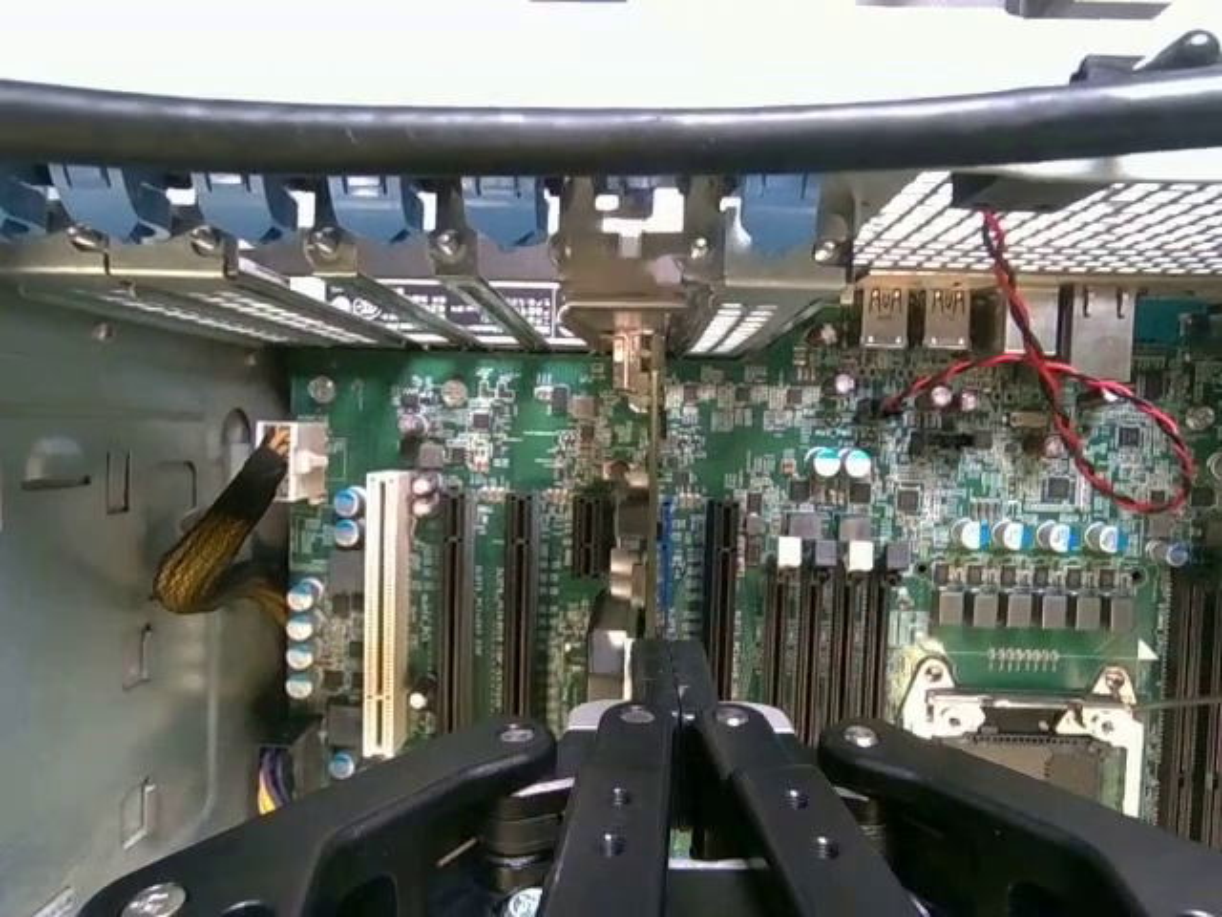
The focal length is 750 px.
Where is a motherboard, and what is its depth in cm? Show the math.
Pixel: (863, 558)
Edges: (291, 555), (1195, 560)
Apparent size = sqrt((1195 - 291)^2 + (560 - 555)^2) = 904 px
True size ≈ 28.0 cm
Distance from the camera = focal length * true size / apparent size = 750 * 28.0 / 904 = 23.2 cm
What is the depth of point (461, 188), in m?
0.12
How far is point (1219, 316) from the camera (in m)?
0.22
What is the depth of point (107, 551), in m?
0.17
